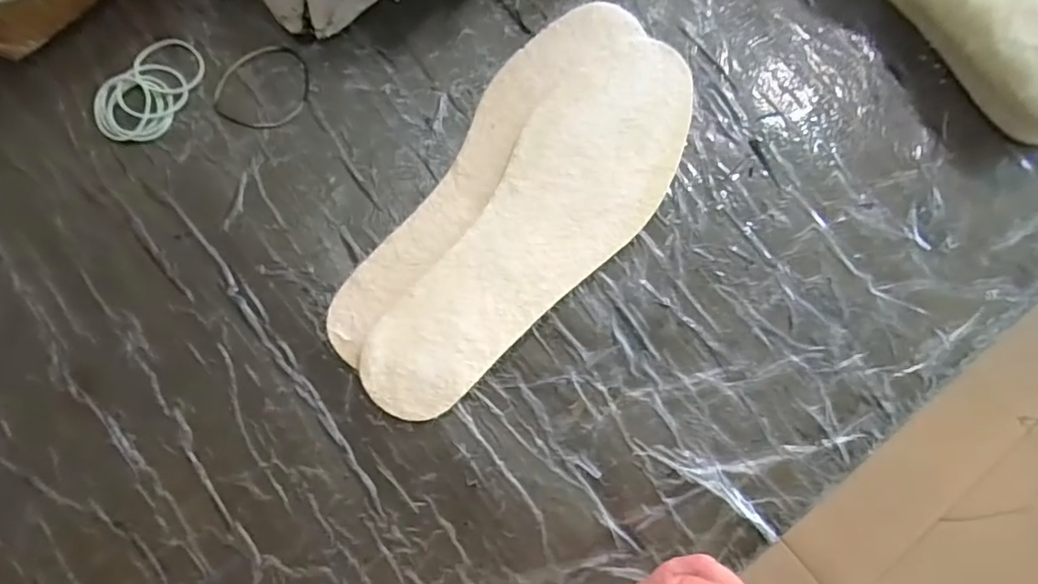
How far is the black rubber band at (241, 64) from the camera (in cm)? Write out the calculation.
Edges: (214, 91), (309, 91)
Actual size ~ 6.3 cm
Apparent size = 309 - 214 = 95 px
Focal length ~ 570 px
Depth = focal length * actual size / apparent size = 570 * 6.3 / 95 = 37.8 cm
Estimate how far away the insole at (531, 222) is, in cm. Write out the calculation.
Edges: (676, 50), (403, 420)
Actual size ~ 27.9 cm
Apparent size = sqrt((676 - 403)**2 + (420 - 50)**2) = 460 px
Depth = focal length * actual size / apparent size = 570 * 27.9 / 460 = 34.6 cm
